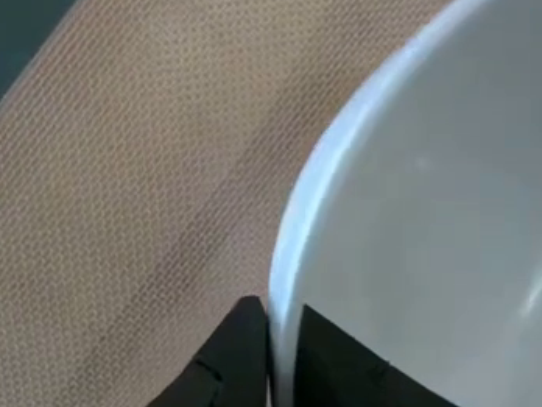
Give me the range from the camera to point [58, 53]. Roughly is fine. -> 14 centimetres
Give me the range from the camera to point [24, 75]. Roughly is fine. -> 14 centimetres
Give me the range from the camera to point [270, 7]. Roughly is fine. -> 15 centimetres
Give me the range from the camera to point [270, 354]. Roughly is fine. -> 8 centimetres
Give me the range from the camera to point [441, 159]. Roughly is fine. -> 11 centimetres
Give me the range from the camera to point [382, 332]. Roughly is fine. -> 12 centimetres
